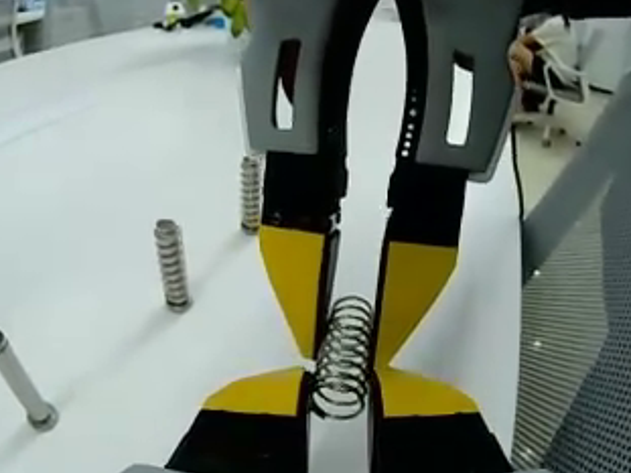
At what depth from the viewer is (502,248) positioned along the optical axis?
0.316 metres

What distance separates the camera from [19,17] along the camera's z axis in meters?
2.187

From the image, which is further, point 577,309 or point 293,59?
point 577,309

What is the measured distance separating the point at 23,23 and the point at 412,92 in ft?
11.176

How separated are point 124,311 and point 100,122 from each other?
1.193 ft

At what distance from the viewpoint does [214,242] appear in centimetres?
30.8

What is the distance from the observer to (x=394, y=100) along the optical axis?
0.641 metres

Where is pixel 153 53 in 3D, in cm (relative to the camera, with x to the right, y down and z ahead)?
(-39.5, -41.7, 90.0)

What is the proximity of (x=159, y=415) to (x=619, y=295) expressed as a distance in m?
0.255

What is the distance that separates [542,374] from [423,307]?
16.3cm

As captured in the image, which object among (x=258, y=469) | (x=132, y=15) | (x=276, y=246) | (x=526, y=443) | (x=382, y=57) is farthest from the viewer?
(x=132, y=15)

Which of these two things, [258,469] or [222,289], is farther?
[222,289]

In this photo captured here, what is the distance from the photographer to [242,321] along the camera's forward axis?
246 millimetres

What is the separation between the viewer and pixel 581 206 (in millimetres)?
289

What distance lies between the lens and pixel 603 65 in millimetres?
3438

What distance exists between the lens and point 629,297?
0.630ft

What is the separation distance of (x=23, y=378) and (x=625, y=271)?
31.8 centimetres

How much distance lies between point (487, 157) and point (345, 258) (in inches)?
7.60

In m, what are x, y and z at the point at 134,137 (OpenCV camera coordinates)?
(-0.215, -0.110, 0.465)

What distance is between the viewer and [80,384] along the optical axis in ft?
0.633

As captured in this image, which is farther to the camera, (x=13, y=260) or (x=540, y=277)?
(x=540, y=277)

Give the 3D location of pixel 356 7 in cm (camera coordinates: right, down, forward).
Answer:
(1.2, -6.9, 11.7)

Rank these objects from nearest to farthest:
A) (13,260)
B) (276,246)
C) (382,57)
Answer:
(276,246) → (13,260) → (382,57)
